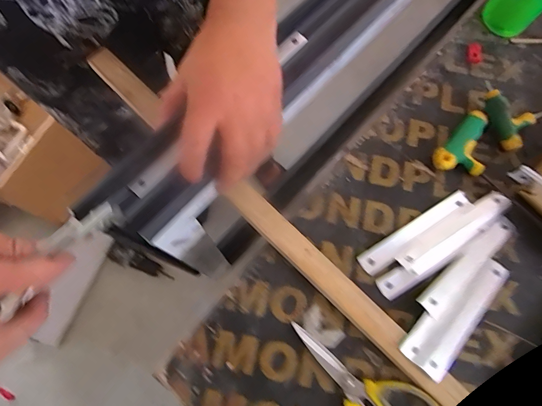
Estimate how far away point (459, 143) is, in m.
0.388
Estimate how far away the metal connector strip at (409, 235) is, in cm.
38.7
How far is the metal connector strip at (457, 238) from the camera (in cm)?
38.6
